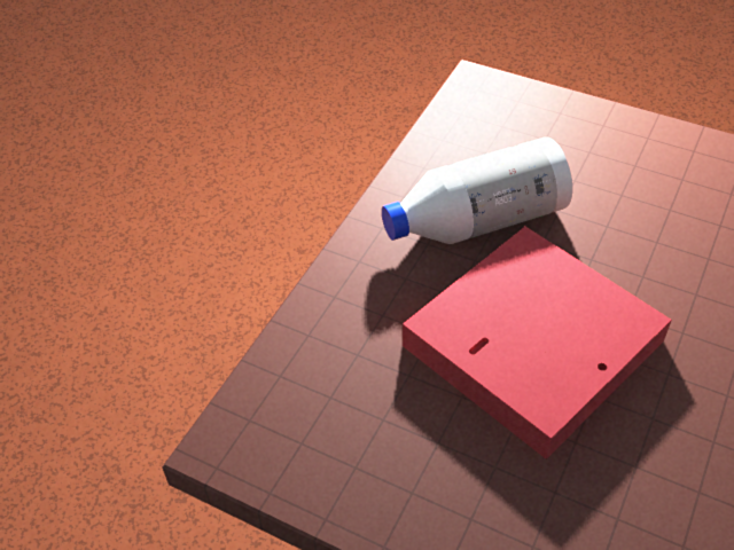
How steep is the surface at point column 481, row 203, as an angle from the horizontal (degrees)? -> 54
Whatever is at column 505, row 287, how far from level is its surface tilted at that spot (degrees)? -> 0
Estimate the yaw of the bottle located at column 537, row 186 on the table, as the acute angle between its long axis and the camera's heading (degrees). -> 70
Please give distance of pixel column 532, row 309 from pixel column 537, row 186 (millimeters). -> 116
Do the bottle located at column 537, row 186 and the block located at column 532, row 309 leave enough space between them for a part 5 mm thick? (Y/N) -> Y
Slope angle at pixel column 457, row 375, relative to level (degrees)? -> 89
